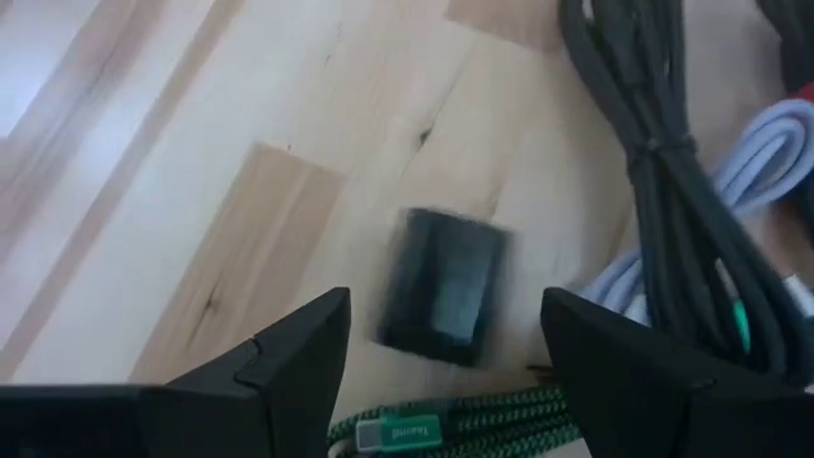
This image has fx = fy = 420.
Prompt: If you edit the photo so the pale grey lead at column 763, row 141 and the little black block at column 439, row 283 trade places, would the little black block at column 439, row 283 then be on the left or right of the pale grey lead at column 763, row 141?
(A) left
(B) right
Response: B

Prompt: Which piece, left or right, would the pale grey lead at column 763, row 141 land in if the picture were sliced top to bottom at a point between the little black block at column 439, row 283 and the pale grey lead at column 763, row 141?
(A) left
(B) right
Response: B

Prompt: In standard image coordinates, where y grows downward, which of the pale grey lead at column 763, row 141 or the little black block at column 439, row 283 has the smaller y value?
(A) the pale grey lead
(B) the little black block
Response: A

